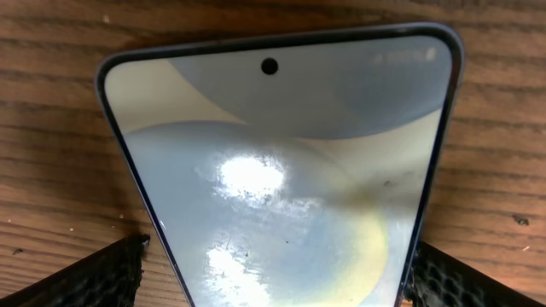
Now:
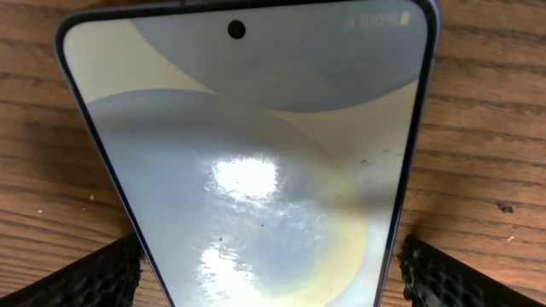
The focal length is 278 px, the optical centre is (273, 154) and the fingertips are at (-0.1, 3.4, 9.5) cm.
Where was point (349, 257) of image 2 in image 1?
[368, 266]
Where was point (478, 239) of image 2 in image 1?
[494, 249]
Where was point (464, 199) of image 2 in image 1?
[480, 213]
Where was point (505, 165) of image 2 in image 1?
[521, 180]
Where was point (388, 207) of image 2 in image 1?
[409, 222]
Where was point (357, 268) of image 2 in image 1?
[378, 279]
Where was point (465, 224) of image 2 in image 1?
[481, 236]
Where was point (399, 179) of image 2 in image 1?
[419, 195]
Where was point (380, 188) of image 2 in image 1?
[403, 205]
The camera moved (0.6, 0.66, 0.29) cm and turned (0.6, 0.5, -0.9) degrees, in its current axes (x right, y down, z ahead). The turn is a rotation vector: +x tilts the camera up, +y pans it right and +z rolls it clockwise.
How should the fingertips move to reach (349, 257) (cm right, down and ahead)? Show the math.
Match in image 1: (368, 266)
Lens distortion: small
Without the rotation = (368, 266) rotated by (-0.6, -0.5, 0.9) degrees = (364, 271)
Parallax in x = 364 - 349 = 15 px
Pixels from centre = 364 - 273 = 91 px
Depth = (focal length × move right - pixels from centre × move ahead) / parallax = (278 × 0.6 - 91 × 0.29) / 15 = (166.8 - 26.39) / 15 = 140.41 / 15 = 9.4 cm
Right of the camera = (x - centre x) × depth / focal length = (349 - 273) × 9.4 / 278 = 2.6 cm
Down from the camera = (y - centre y) × depth / focal length = (257 - 154) × 9.4 / 278 = 3.5 cm
From the fingertips = (right, down, depth) - fingertips = (2.6, 3.5, 9.4) - (-0.1, 3.4, 9.5) = (2.7, 0.1, -0.1) cm
Between the fingers? maybe
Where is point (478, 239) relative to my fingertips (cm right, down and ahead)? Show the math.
Match in image 1: (494, 249)
Lens distortion: small
Without the rotation = (494, 249) rotated by (-0.6, -0.5, 0.9) degrees = (489, 255)
Parallax in y = 255 - 239 = 16 px
Pixels from centre = 255 - 154 = 101 px
Depth = (focal length × move down - pixels from centre × move ahead) / parallax = (278 × 0.66 - 101 × 0.29) / 16 = (183.48 - 29.29) / 16 = 154.19 / 16 = 9.6 cm
Right of the camera = (x - centre x) × depth / focal length = (478 - 273) × 9.6 / 278 = 7.1 cm
Down from the camera = (y - centre y) × depth / focal length = (239 - 154) × 9.6 / 278 = 2.9 cm
From the fingertips = (right, down, depth) - fingertips = (7.1, 2.9, 9.6) - (-0.1, 3.4, 9.5) = (7.2, -0.5, 0.1) cm
Between the fingers? no
